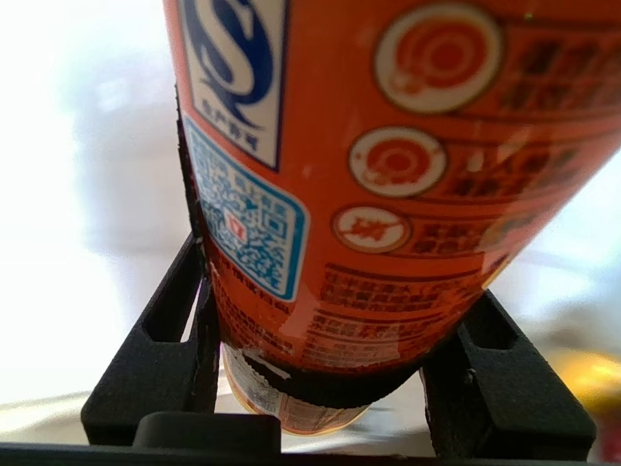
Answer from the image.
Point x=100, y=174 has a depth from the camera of 0.323 m.
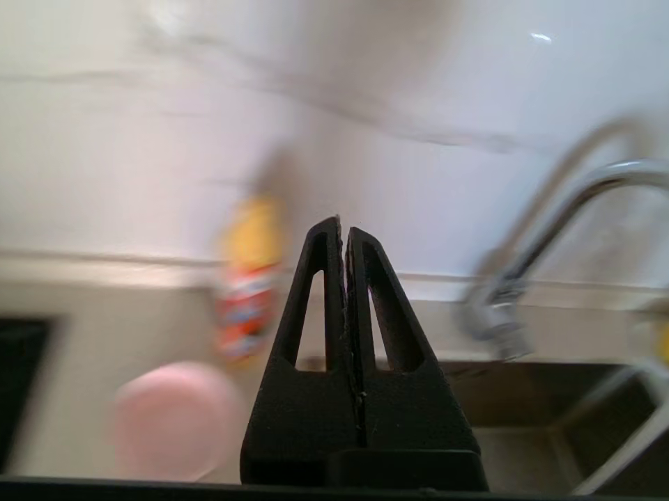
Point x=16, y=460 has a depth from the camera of 0.408 m.
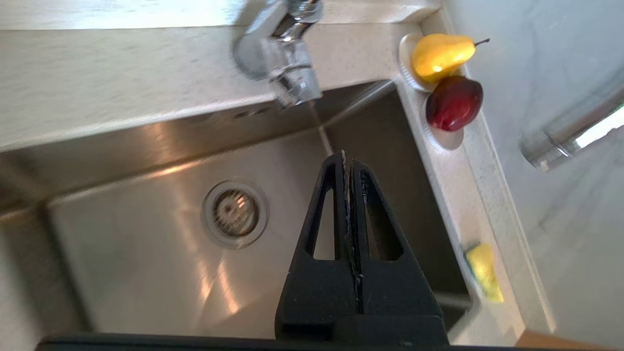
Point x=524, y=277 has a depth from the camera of 0.568 m.
